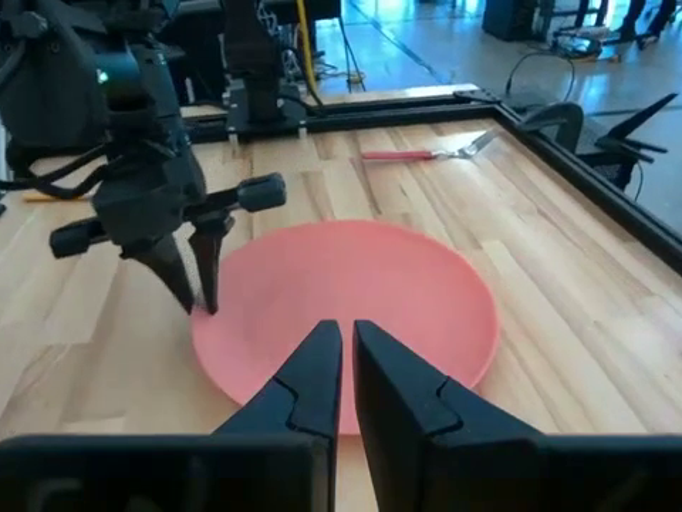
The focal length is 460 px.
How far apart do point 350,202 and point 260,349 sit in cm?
24.4

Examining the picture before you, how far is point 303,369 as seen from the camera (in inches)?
3.06

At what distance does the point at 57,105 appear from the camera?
241mm

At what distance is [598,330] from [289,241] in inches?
11.08

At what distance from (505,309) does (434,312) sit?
6.5cm

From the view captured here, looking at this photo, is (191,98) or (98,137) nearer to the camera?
(98,137)

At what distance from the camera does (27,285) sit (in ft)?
1.41

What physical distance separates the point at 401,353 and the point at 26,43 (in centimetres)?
26.6

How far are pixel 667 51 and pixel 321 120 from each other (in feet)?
16.01

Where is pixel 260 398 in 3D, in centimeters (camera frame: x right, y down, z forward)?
(-1.2, 2.1, 6.6)

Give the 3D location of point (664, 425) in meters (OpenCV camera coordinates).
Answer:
(0.212, 0.112, 0.314)

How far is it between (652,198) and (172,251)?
2.69m

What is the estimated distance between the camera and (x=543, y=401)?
12.90 inches

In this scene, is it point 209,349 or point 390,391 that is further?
point 209,349

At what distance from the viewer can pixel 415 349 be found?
0.36 meters

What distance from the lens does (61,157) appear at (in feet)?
2.18

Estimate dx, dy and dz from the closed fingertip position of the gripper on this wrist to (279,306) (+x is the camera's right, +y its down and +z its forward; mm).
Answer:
(-57, 25, 289)

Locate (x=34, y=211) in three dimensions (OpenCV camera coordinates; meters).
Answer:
(-0.380, -0.056, 0.540)

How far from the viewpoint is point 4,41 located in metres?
0.24

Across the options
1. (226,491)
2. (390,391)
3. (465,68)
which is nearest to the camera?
(226,491)

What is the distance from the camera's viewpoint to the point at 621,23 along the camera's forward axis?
170.99 inches

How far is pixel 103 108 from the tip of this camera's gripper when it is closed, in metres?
0.22

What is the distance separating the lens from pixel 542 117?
2.235 ft

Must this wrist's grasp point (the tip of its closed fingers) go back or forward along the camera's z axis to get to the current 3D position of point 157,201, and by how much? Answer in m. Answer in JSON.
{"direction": "forward", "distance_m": 0.174}

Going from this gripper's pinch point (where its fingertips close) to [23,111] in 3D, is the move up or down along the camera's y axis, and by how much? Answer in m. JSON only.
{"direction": "up", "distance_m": 0.100}

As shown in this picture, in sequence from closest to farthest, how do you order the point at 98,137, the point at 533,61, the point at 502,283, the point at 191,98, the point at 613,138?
the point at 98,137
the point at 502,283
the point at 191,98
the point at 613,138
the point at 533,61
